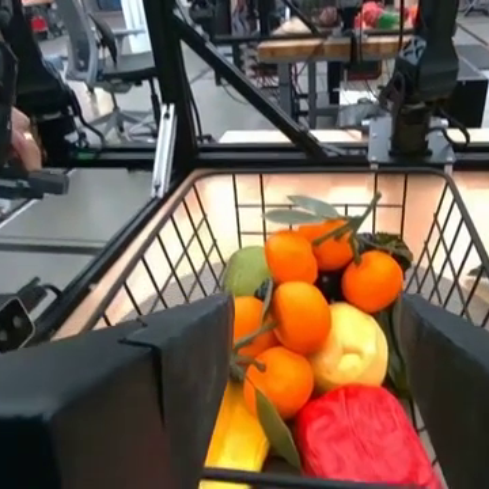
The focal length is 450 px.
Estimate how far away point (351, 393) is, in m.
0.249
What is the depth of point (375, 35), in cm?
172.9
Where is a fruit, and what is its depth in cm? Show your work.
Location: (283, 381)
Endpoints: (246, 375), (313, 389)
Size in the image = sqrt((313 - 246)^2 + (389 - 375)^2) = 68 px
Actual size: about 3.9 cm
Distance = focal length * actual size / size in the image = 450 * 3.9 / 68 = 25.8 cm
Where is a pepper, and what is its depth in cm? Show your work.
Location: (355, 433)
Endpoints: (294, 428), (419, 438)
Size in the image = sqrt((419 - 294)^2 + (438 - 428)^2) = 125 px
Actual size: about 6.4 cm
Distance = focal length * actual size / size in the image = 450 * 6.4 / 125 = 23.0 cm
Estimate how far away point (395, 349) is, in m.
0.327
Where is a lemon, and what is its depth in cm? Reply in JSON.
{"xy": [349, 361], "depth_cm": 26.7}
